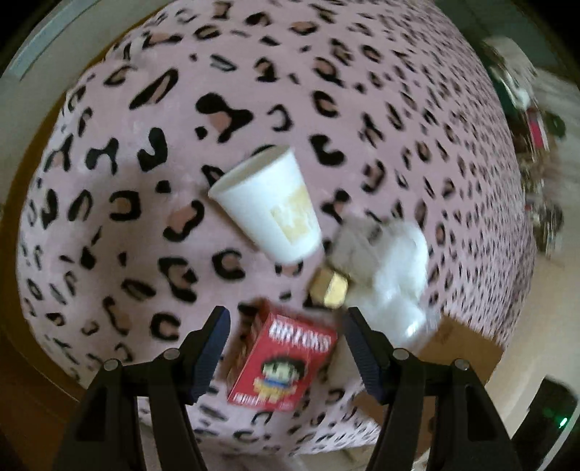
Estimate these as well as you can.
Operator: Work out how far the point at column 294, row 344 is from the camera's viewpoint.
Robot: About 19.8 cm from the camera.
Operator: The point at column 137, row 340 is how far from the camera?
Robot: 18.0 cm from the camera.
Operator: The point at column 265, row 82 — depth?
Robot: Depth: 16.4 cm.
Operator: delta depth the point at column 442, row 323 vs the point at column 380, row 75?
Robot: Around 9.9 cm, I think.
